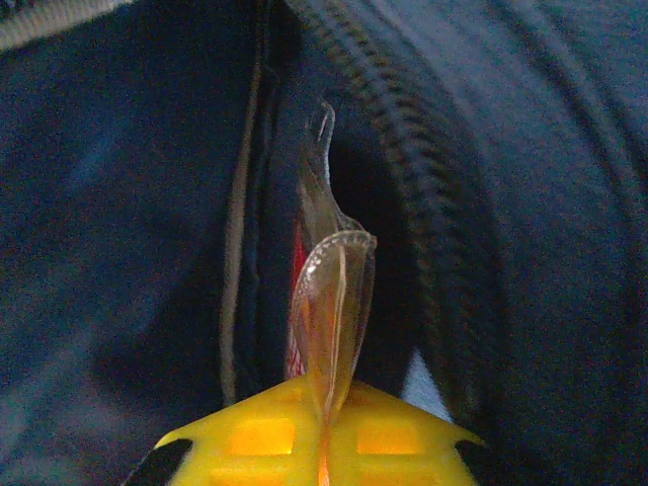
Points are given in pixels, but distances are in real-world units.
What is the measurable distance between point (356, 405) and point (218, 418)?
0.084 feet

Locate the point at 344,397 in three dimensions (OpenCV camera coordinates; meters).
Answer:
(0.004, 0.030, 0.079)

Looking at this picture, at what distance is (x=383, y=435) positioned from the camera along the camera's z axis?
0.07 meters

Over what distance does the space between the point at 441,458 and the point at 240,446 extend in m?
0.03

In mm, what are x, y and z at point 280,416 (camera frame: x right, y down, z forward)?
(-8, 31, 72)

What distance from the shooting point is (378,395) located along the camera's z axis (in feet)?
0.26

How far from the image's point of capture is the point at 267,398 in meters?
0.08

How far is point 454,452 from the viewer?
2.39 inches

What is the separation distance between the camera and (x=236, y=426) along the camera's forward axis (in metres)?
0.07

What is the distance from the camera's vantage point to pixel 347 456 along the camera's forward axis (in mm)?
60

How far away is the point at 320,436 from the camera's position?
66 mm

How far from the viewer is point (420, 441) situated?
2.62 inches
